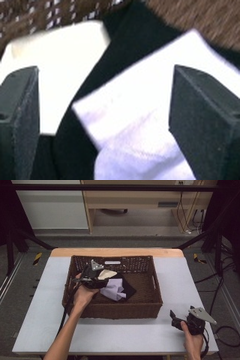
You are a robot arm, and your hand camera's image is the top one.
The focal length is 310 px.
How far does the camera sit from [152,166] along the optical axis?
140 millimetres

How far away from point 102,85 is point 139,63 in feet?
0.085

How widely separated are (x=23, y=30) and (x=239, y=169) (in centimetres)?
16.7

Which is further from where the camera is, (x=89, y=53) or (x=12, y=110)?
(x=89, y=53)

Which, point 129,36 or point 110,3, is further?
point 110,3

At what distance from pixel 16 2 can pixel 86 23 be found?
56 mm

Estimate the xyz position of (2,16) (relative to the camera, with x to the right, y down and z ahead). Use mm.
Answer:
(-75, -47, 187)

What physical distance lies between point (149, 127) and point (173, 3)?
6.02 inches

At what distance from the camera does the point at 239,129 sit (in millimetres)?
74

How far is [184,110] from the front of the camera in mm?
98

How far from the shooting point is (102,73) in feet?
0.621

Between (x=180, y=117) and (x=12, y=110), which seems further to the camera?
(x=180, y=117)

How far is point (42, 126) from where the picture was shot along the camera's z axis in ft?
0.640

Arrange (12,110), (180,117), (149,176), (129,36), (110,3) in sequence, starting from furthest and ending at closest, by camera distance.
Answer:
(110,3) → (129,36) → (149,176) → (180,117) → (12,110)

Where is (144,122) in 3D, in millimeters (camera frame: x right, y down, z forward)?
(11, 15, 148)

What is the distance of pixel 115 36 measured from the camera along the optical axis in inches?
7.60

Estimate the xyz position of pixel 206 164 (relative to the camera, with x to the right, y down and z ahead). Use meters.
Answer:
(0.022, 0.019, 0.086)

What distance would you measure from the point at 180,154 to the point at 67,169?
0.070 meters

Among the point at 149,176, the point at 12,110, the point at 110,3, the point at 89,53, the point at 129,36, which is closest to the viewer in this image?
the point at 12,110

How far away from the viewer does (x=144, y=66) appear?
178 millimetres

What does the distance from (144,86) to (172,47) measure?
27mm

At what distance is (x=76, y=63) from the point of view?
21.2cm

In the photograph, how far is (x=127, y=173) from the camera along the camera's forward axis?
0.140 metres
